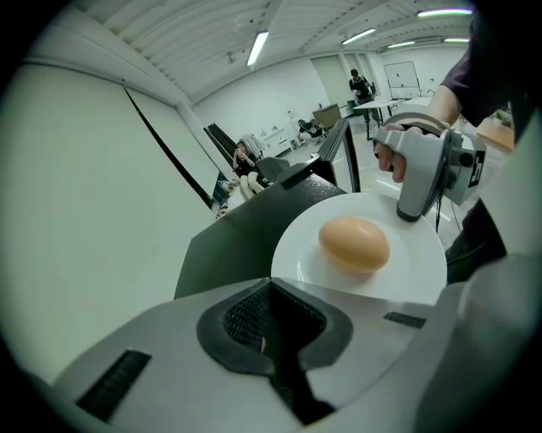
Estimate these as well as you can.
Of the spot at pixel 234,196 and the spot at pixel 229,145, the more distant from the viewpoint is the spot at pixel 229,145.
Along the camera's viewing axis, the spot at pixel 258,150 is 232 centimeters out.
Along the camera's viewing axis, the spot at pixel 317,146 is 326 centimeters out.
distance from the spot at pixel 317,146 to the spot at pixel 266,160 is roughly 257 centimeters
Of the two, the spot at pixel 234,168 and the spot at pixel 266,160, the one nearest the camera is the spot at pixel 266,160.
